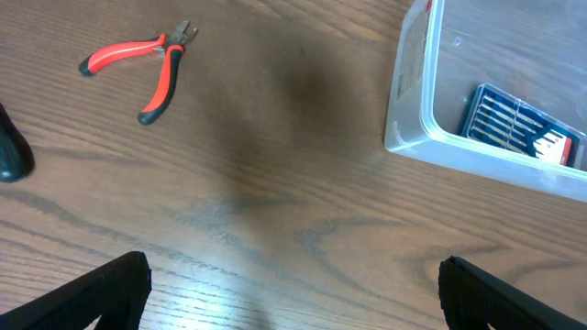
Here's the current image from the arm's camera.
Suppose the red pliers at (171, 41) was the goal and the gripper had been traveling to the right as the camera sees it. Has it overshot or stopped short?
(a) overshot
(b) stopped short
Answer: (a)
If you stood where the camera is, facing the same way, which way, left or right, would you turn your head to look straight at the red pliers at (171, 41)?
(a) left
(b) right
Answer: (a)
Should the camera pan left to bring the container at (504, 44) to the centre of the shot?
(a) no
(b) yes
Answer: (a)
